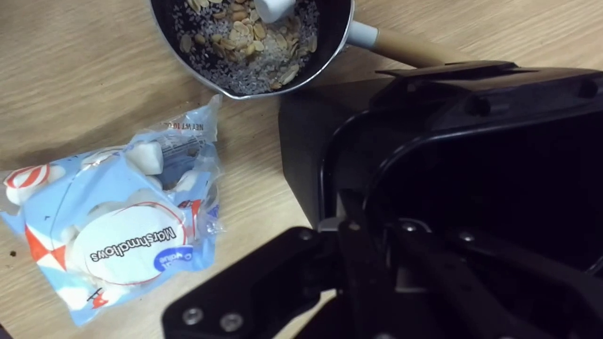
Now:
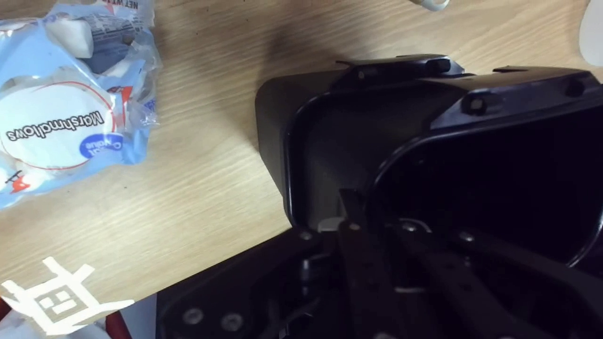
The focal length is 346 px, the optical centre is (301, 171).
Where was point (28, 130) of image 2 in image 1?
[109, 250]
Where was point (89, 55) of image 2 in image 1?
[160, 171]
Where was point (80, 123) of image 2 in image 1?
[154, 239]
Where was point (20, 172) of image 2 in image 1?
[100, 290]
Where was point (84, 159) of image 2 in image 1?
[157, 272]
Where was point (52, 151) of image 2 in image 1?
[129, 268]
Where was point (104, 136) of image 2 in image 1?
[176, 250]
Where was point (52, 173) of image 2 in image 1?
[129, 287]
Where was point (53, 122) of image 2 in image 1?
[131, 241]
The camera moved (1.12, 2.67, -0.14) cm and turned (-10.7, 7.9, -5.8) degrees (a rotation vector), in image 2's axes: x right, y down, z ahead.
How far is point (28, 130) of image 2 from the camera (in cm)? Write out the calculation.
In image 1: (109, 250)
Lens distortion: small
With the camera's turn undone = (109, 250) rotated by (10.7, -7.9, 5.8) degrees = (42, 165)
Disparity in y = 165 − 130 = 35 px
Pixels from centre = 165 − 171 = -6 px
Depth = (focal length × move down − pixels from centre × move ahead) ÷ disparity = (346 × 2.67 − (-6) × (-0.14)) ÷ 35 = (923.82 − 0.84) ÷ 35 = 922.98 ÷ 35 = 26.4 cm
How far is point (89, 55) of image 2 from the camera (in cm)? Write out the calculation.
In image 1: (160, 171)
Lens distortion: small
With the camera's turn undone = (160, 171) rotated by (10.7, -7.9, 5.8) degrees = (101, 85)
Disparity in y = 85 − 55 = 30 px
Pixels from centre = 85 − 171 = -86 px
Depth = (focal length × move down − pixels from centre × move ahead) ÷ disparity = (346 × 2.67 − (-86) × (-0.14)) ÷ 30 = (923.82 − 12.04) ÷ 30 = 911.78 ÷ 30 = 30.4 cm
